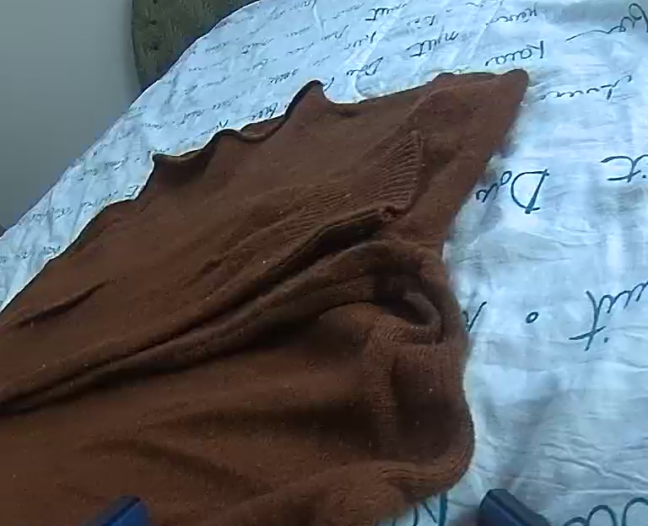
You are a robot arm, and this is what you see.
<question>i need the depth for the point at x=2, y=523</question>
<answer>23.7 centimetres</answer>
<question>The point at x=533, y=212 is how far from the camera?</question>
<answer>21.0 centimetres</answer>
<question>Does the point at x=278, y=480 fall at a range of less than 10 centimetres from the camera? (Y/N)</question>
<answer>N</answer>
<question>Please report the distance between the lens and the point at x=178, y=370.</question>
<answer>25.4 centimetres</answer>
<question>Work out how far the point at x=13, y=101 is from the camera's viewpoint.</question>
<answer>122.4 centimetres</answer>
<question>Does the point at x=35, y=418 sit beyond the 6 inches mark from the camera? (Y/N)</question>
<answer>Y</answer>
